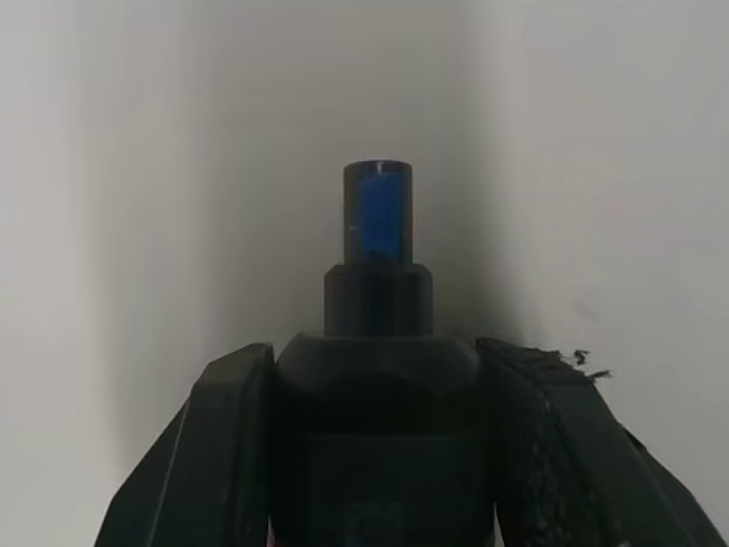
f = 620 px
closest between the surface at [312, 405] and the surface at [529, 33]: The surface at [312, 405].
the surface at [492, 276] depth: 9.8 centimeters.
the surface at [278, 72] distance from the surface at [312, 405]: 6.0 centimeters.
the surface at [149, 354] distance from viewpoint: 11.0 centimeters.
